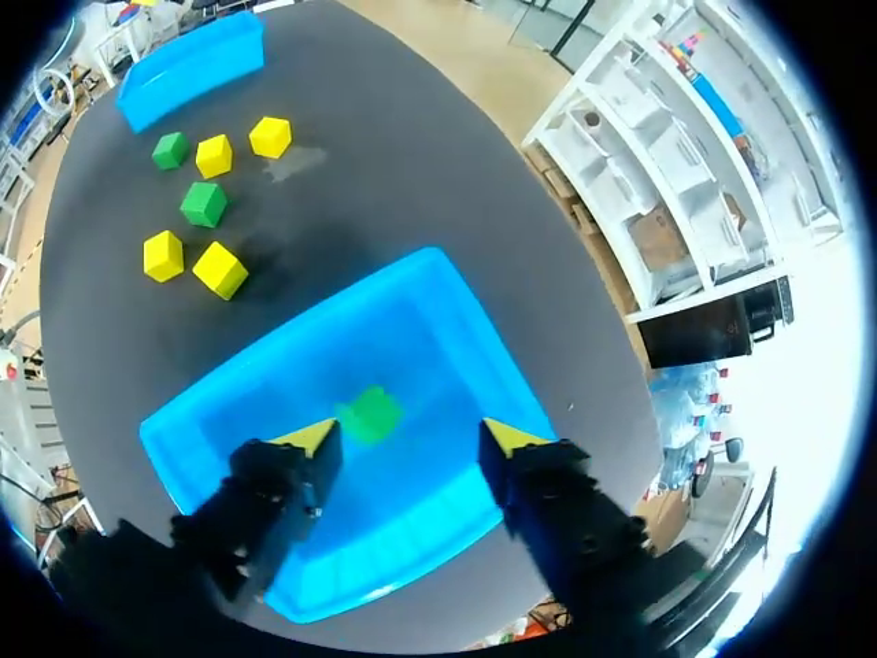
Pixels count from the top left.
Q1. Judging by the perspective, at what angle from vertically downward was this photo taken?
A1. 18 deg.

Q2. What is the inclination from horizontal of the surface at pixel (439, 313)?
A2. 86 deg.

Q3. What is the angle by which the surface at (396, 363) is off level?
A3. 2 deg.

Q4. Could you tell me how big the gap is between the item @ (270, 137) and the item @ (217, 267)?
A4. 4.3 inches.

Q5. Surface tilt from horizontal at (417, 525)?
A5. 83 deg.

